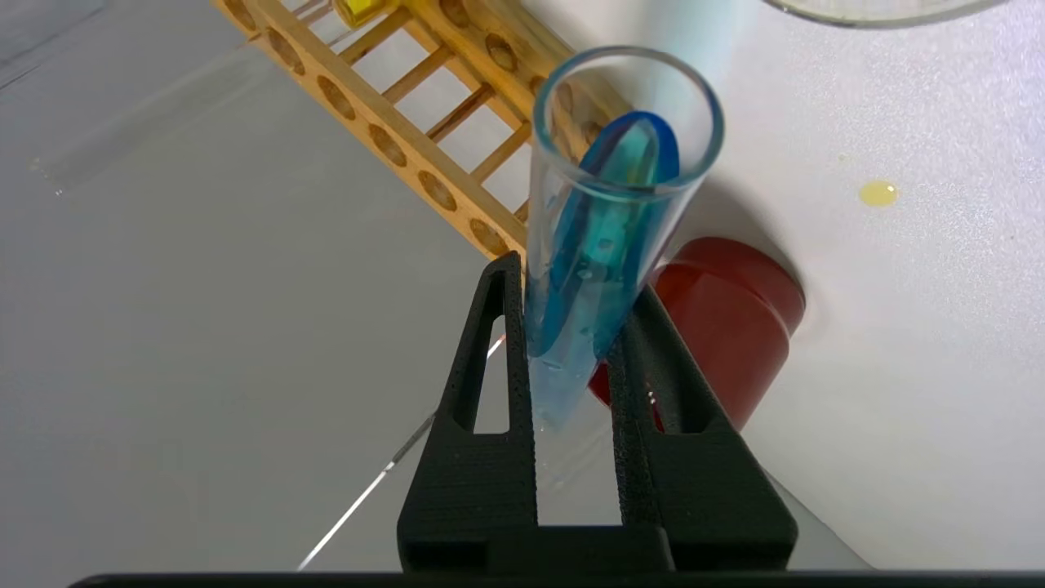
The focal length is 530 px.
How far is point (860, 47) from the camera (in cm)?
15.6
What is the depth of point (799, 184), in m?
0.21
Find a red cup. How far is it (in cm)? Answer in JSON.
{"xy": [731, 295], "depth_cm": 24.0}
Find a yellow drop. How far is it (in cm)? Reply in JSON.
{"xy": [879, 193], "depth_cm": 18.7}
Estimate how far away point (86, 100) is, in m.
0.39
